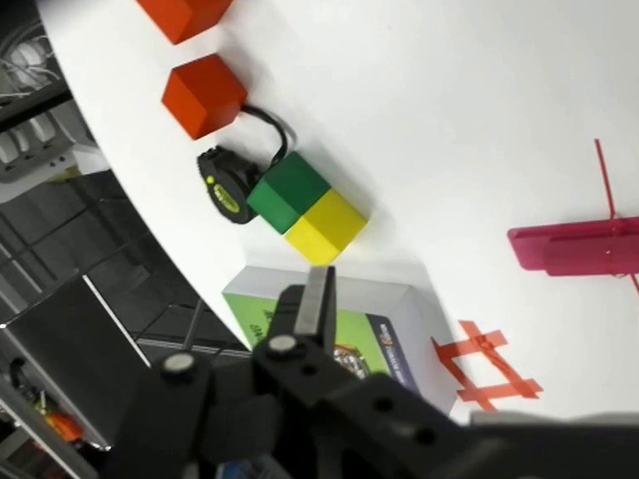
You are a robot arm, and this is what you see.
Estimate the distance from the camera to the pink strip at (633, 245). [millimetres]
I'd say 368 millimetres.
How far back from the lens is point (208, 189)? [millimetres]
That's 609 millimetres.
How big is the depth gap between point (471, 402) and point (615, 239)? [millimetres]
Around 252 millimetres deeper.
